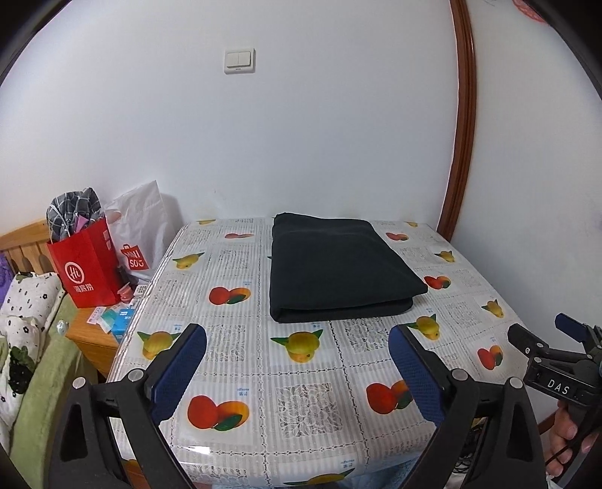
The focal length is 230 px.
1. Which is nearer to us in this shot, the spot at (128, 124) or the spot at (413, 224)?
The spot at (128, 124) is nearer.
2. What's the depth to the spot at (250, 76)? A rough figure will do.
Roughly 50 centimetres.
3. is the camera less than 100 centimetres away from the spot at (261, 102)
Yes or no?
Yes
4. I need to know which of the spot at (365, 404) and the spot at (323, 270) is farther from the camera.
The spot at (323, 270) is farther.
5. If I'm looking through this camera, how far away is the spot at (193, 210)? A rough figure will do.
Maybe 71 centimetres.
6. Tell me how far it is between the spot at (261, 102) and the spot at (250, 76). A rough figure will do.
Around 9 centimetres.
